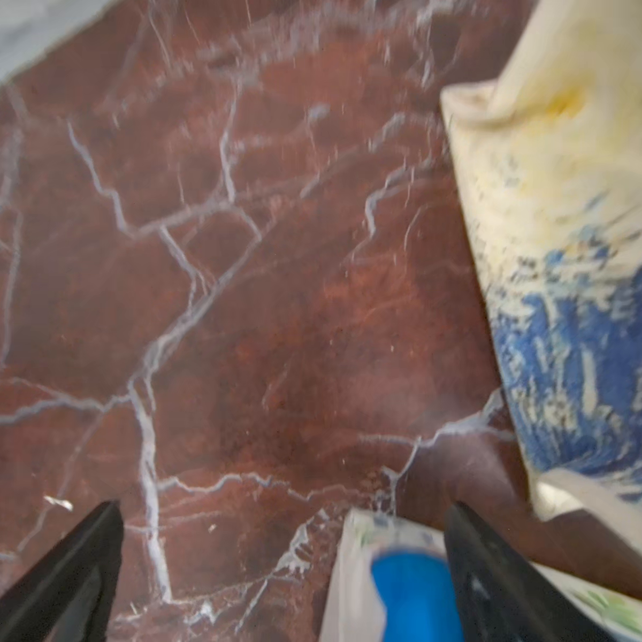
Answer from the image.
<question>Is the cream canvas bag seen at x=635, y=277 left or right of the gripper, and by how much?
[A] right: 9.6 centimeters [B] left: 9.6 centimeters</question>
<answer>[A] right: 9.6 centimeters</answer>
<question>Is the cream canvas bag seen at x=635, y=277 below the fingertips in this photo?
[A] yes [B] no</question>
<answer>[B] no</answer>
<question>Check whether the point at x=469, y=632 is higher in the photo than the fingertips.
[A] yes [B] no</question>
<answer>[B] no</answer>
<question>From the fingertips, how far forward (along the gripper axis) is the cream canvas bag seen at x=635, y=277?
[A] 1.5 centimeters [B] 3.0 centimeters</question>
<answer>[B] 3.0 centimeters</answer>
